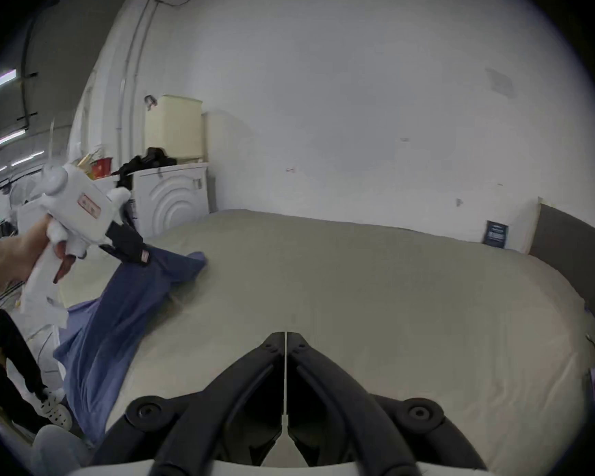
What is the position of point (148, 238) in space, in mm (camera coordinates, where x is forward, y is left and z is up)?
(883, 834, 9)

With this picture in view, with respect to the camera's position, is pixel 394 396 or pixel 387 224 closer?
pixel 394 396

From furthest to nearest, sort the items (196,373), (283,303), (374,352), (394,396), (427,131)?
(427,131) → (283,303) → (374,352) → (196,373) → (394,396)

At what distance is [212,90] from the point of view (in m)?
1.105

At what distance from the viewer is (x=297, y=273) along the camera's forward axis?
1.641ft

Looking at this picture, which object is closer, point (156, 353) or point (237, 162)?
point (156, 353)

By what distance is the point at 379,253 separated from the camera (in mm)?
618

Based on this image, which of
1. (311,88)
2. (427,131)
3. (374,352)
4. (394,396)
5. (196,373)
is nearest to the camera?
(394,396)

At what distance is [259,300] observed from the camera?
391mm

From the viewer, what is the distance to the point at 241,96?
1058mm

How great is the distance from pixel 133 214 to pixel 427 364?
50.06 inches

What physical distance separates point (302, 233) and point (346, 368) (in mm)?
629

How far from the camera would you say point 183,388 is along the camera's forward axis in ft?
0.613

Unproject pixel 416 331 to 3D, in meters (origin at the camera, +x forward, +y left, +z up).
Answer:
(0.286, -0.220, -0.167)

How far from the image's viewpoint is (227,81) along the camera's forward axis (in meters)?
1.047

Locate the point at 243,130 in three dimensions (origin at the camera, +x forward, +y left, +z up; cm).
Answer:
(113.6, 34.6, 71.4)

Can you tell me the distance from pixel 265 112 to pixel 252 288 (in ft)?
3.589

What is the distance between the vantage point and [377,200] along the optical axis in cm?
98.9

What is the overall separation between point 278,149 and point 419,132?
80.6cm

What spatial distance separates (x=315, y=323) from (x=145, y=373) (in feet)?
1.015

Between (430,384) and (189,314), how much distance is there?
44.6cm

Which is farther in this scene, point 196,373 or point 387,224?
point 387,224

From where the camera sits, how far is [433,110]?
710 mm
